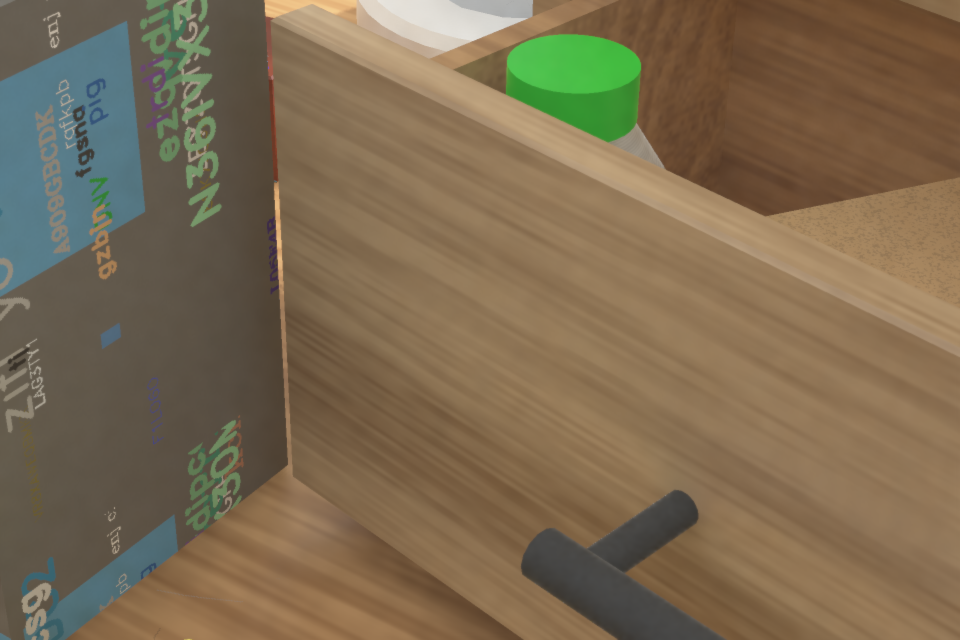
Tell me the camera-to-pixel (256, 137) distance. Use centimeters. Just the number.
43.5
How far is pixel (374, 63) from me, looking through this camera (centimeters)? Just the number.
38.0
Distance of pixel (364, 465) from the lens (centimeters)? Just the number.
44.2
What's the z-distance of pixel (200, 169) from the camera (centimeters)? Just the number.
42.2
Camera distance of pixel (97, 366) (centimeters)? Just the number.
41.5
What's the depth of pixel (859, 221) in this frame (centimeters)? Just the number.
42.6
